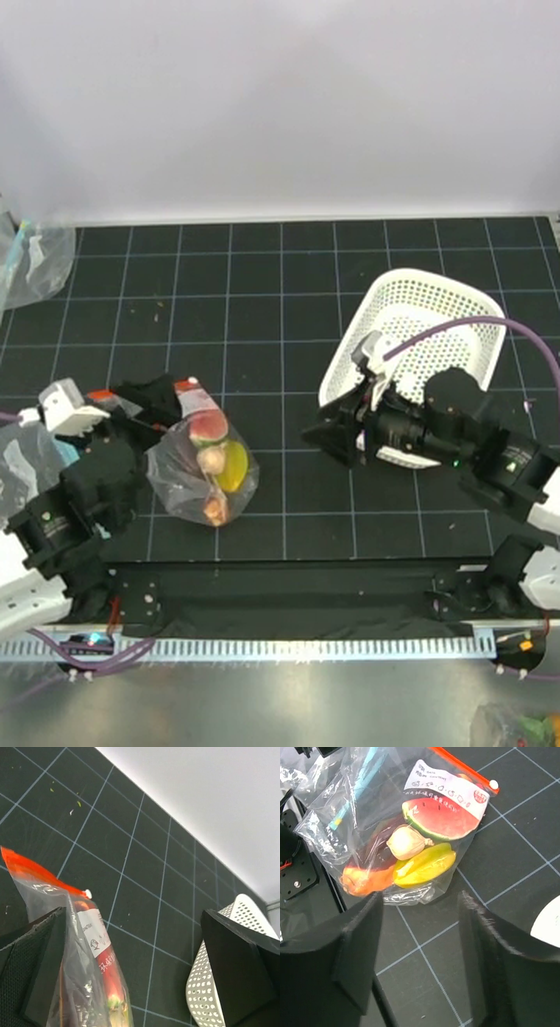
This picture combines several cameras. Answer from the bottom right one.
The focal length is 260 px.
Distance between end-effector fingertips and the watermelon slice at [440, 820]? Give it in inches.
=> Around 8.6 inches to the watermelon slice at [440, 820].
Give me the fingertip distance to the bag at [363, 794]. Give it in inches.
=> The gap is 9.1 inches.
How much do the fingers need to go left or right to get in line with the peach ball at [407, 842]? Give it in inches.
=> It comes to 0.8 inches left.
how far do the fingers have to go forward to get to the peach ball at [407, 842]
Give it in inches.
=> Roughly 6.0 inches.
